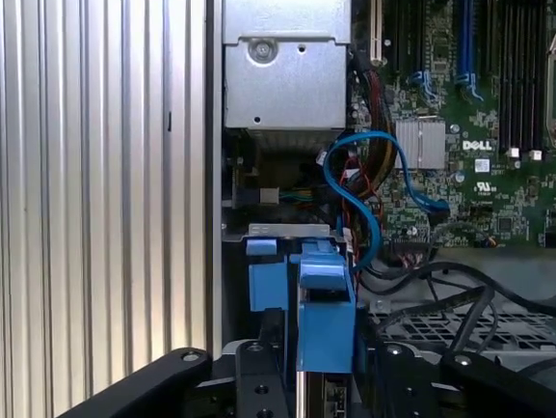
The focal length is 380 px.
camera distance difference the surface at (x=504, y=353) vs the surface at (x=297, y=88) = 0.07 m
camera distance difference the surface at (x=517, y=169) vs the surface at (x=248, y=239) = 0.13 m
distance from the surface at (x=504, y=353) to the surface at (x=475, y=106) = 0.21 m
depth reading for the surface at (x=475, y=106) = 0.33 m
lens-to-surface at (x=192, y=202) distance = 0.36 m
